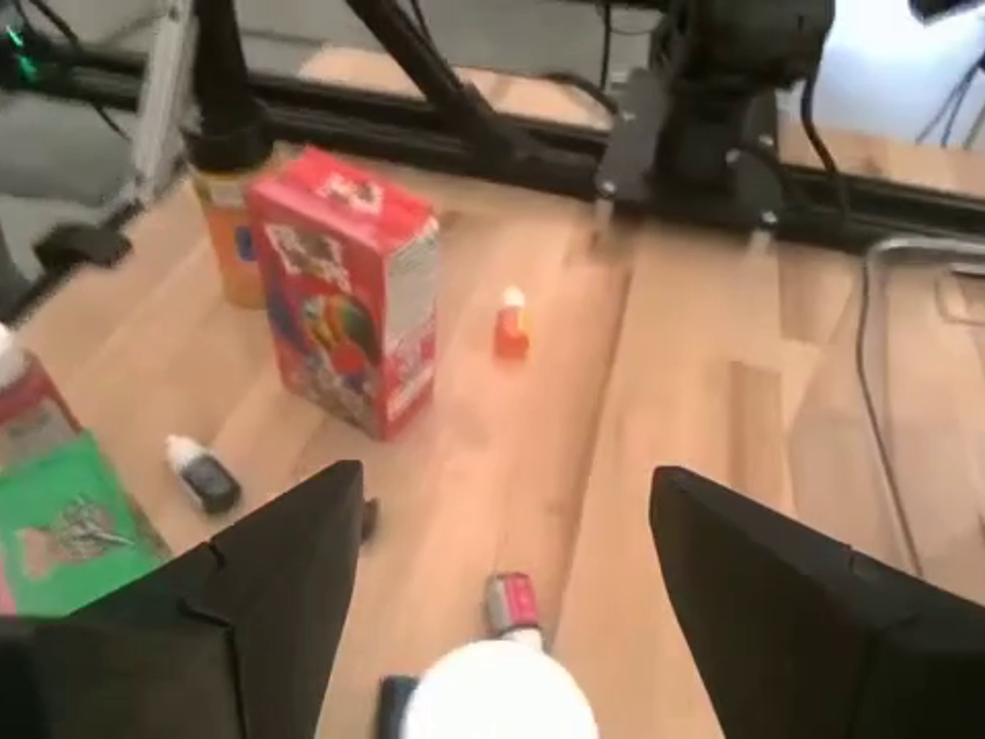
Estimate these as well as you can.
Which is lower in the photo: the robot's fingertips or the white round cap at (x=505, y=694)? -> The white round cap at (x=505, y=694)
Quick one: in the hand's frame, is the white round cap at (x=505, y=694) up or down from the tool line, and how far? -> 2.8 inches down
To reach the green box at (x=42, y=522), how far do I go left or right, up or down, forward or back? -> 4.5 inches to the left, then 1.4 inches down, then 1.8 inches forward
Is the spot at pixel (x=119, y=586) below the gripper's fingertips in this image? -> Yes
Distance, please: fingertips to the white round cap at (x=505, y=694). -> 2.9 inches
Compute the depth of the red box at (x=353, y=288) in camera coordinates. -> 10.8 inches
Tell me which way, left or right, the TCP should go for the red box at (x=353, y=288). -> Left
